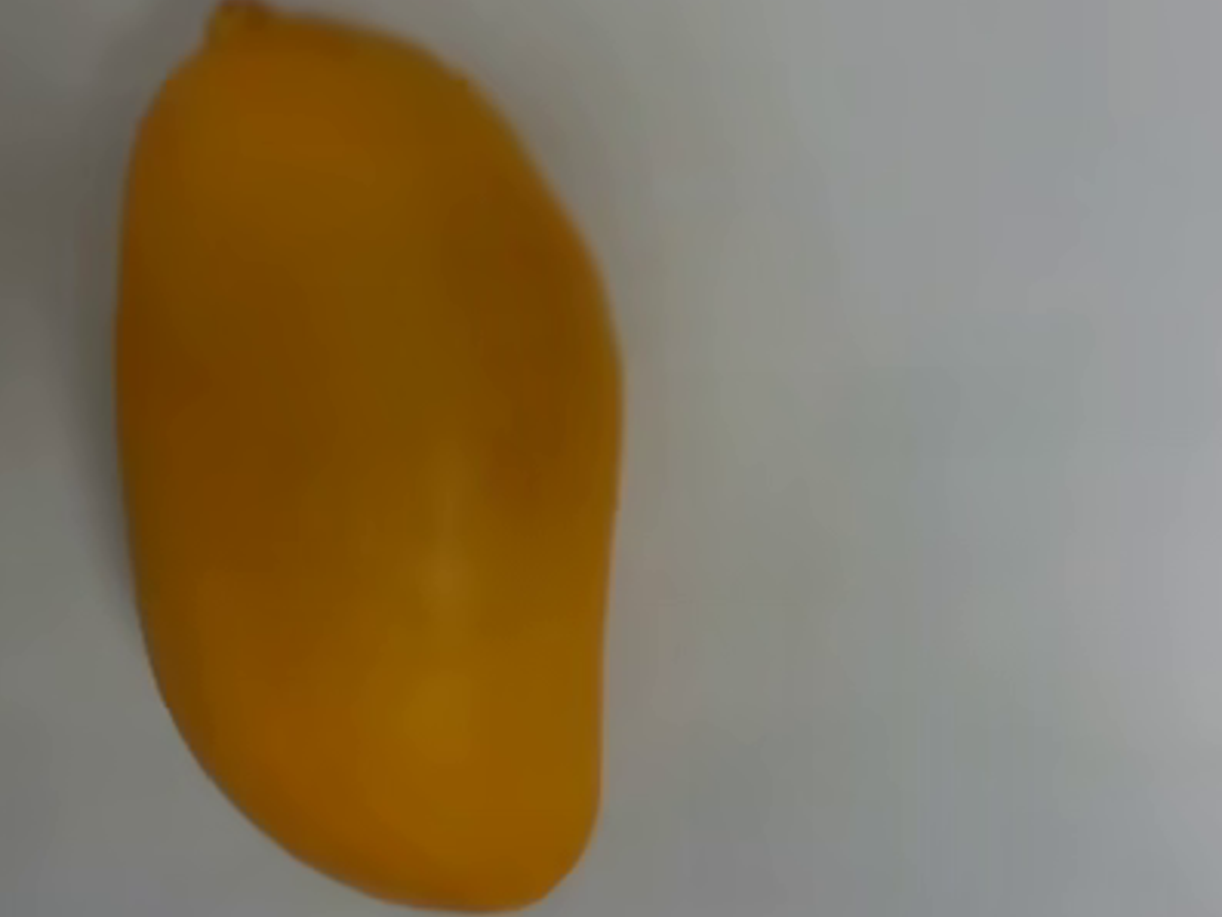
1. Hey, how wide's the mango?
6.8cm
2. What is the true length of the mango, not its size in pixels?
11.6cm
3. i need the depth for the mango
24.0cm
